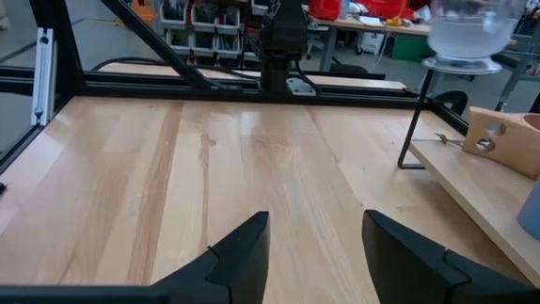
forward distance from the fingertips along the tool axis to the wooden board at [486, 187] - 24.4 centimeters
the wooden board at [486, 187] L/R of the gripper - Right
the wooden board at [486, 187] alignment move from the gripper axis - 23.5 centimeters right; 9.4 centimeters down
